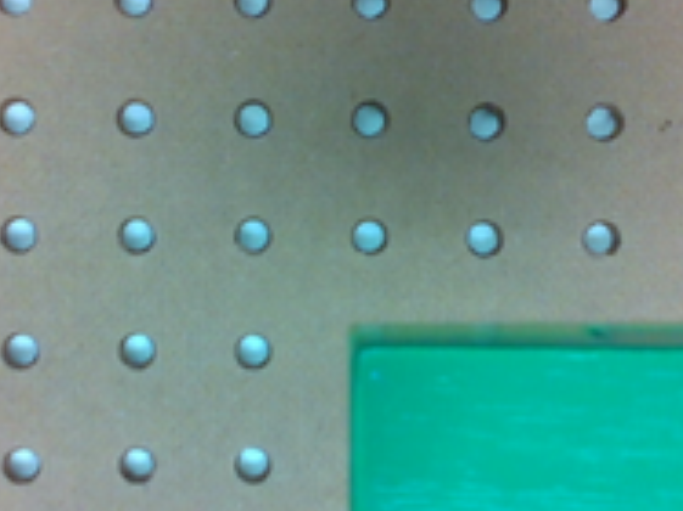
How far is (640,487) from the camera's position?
0.113m

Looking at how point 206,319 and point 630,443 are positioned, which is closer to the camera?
point 630,443

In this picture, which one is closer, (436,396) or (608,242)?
(436,396)

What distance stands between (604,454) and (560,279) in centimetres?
12.7

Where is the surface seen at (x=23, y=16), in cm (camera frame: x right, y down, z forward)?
(-6.6, -4.9, 23.3)

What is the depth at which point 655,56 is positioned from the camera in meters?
0.237

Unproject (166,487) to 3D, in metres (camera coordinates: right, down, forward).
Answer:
(-0.037, 0.050, 0.238)

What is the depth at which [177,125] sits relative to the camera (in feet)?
0.768

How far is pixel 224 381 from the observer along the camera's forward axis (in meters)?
0.237

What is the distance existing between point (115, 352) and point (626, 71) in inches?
4.82

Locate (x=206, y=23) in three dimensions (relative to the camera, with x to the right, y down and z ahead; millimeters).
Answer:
(-28, -48, 234)

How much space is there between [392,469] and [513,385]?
0.049 feet

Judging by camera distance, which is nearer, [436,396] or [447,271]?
[436,396]

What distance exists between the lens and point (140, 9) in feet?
0.771

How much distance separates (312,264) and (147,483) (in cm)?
5.9

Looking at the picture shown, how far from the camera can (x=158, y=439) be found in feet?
0.778

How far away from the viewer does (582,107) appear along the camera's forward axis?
9.32 inches

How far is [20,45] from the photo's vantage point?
0.233 m

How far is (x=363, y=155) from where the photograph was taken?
0.773 ft

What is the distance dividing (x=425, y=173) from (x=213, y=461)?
76 mm
